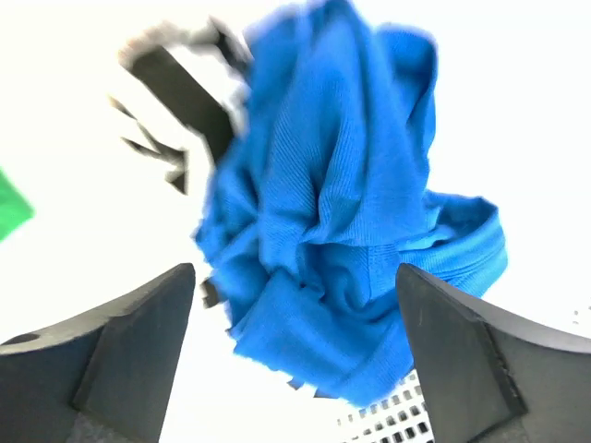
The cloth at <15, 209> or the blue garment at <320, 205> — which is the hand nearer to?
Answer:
The blue garment
